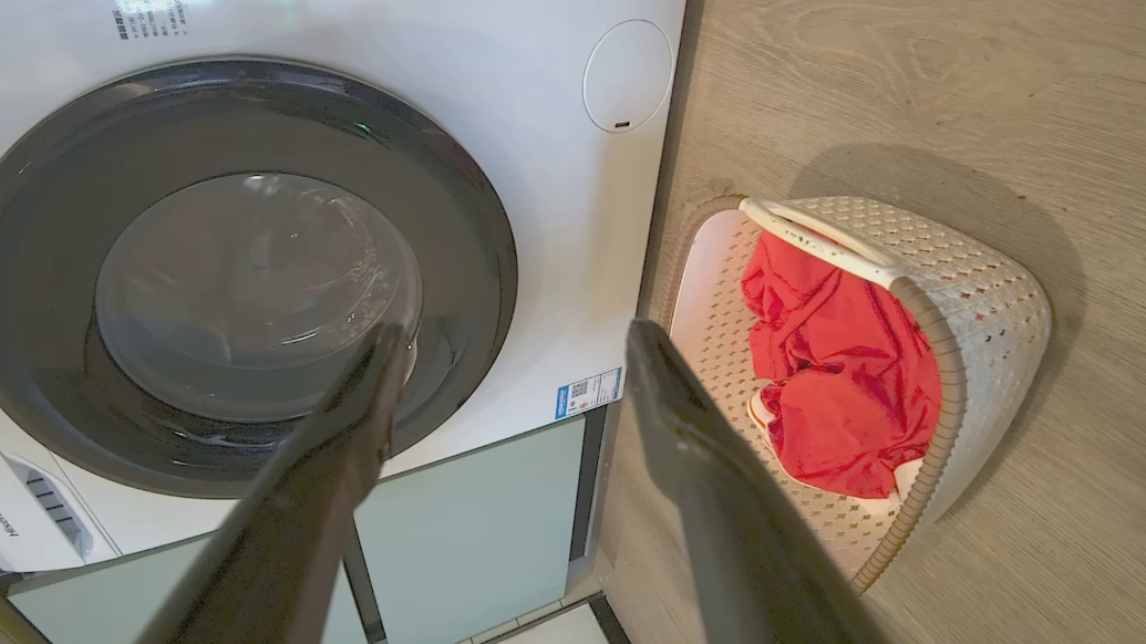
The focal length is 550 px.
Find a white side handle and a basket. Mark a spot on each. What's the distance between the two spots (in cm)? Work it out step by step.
White side handle: at (782, 219), depth ≈ 33.8 cm
Basket: at (973, 297), depth ≈ 29.3 cm
Offset in the image plane ≈ 9.7 cm
Depth offset = 33.8 - 29.3 = 4.5 cm
Straight-line distance = √(offset in the image plane² + depth offset²) = √(9.7² + 4.5²) = 10.7 cm
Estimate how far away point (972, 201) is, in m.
0.370
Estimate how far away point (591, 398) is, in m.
0.809
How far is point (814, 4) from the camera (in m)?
0.460
